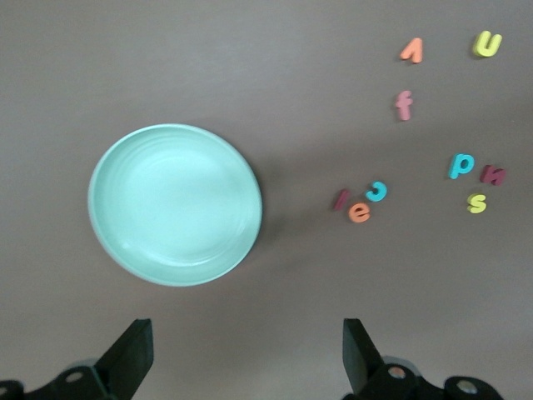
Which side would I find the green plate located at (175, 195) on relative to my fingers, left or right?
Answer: Left.
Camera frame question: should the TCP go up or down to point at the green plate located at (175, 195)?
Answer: Up.
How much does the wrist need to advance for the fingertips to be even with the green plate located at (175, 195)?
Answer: 0.231 m.
